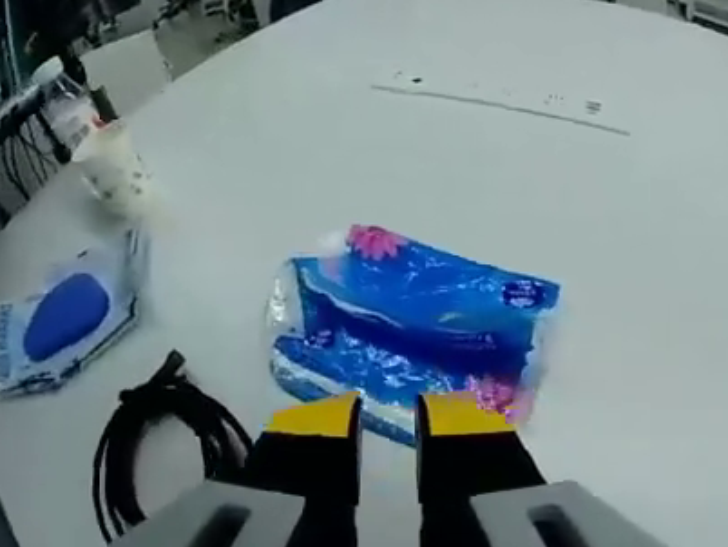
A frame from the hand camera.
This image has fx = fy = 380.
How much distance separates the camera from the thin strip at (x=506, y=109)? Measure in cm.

32.9cm from the camera.

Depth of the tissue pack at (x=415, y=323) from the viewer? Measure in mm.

Maybe 181mm.

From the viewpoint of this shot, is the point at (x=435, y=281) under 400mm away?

yes

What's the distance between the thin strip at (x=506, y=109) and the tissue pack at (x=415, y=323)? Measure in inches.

About 10.2in apart.

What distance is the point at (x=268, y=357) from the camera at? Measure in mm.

Close to 216mm.

